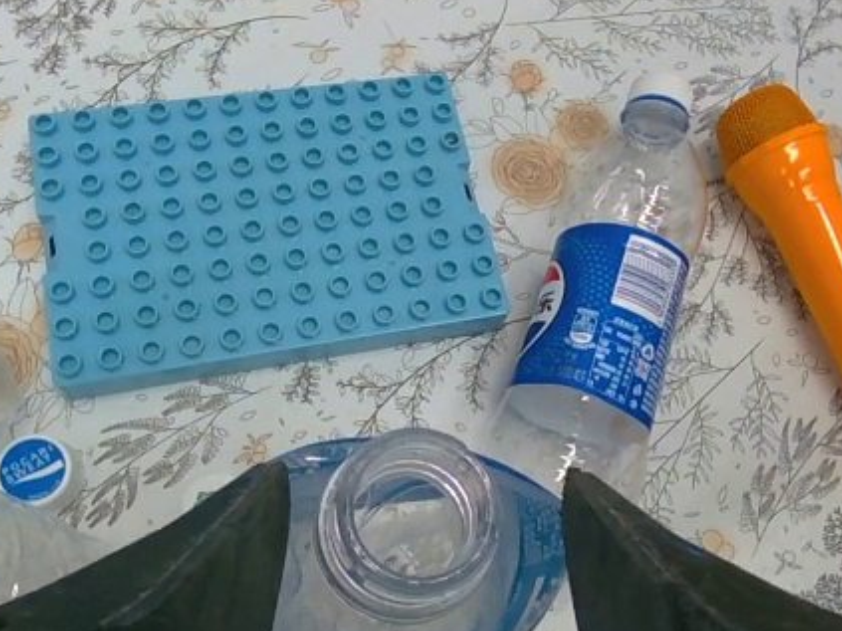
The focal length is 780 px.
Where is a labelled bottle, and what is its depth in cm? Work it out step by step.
Location: (578, 407)
Opposite edges: (548, 267), (681, 299)
Apparent size = sqrt((681 - 548)^2 + (299 - 267)^2) = 137 px
True size ≈ 5.6 cm
Depth = focal length * true size / apparent size = 780 * 5.6 / 137 = 31.9 cm
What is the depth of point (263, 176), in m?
0.345
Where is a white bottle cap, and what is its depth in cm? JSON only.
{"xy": [38, 470], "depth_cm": 30.1}
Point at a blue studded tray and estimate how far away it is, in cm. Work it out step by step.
Location: (237, 231)
Opposite edges: (47, 257), (479, 209)
Apparent size = sqrt((479 - 47)^2 + (257 - 209)^2) = 435 px
True size ≈ 18.6 cm
Depth = focal length * true size / apparent size = 780 * 18.6 / 435 = 33.4 cm
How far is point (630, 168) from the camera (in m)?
0.339
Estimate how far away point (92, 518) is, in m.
0.312
